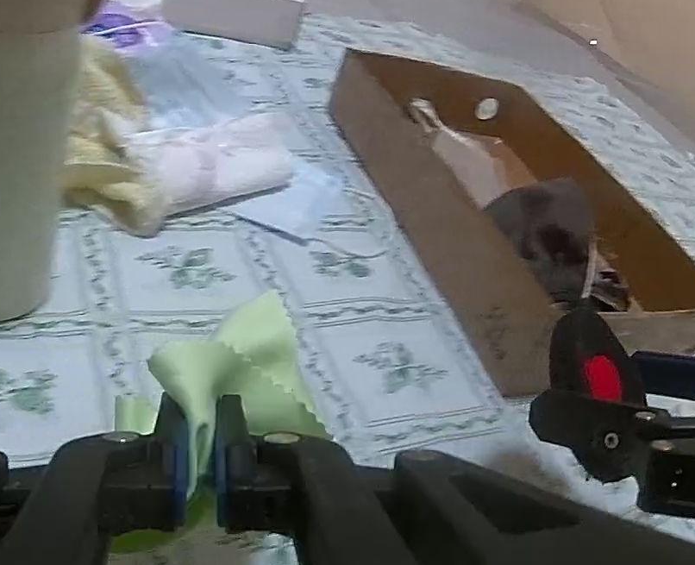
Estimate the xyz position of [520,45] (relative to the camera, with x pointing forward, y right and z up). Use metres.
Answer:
(1.180, 0.356, 0.452)

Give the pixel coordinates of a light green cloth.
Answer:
[239,370]

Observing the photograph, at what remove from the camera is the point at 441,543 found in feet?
0.26

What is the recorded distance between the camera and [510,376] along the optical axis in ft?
1.17

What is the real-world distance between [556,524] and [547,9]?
1930 millimetres

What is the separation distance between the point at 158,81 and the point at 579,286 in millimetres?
310

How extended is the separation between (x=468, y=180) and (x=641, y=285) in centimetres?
17.4

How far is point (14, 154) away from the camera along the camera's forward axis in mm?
225

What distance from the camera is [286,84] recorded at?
59.2cm

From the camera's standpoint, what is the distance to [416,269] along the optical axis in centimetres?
43.0

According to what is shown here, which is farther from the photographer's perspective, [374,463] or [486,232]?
[486,232]

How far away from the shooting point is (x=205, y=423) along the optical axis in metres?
0.13

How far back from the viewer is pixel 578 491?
32.3cm

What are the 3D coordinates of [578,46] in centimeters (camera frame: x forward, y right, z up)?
(147.1, 60.0, 56.8)

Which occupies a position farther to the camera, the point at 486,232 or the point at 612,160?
the point at 612,160

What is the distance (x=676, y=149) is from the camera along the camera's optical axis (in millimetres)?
1062

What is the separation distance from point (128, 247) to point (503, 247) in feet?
0.70

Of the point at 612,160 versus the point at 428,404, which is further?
the point at 612,160
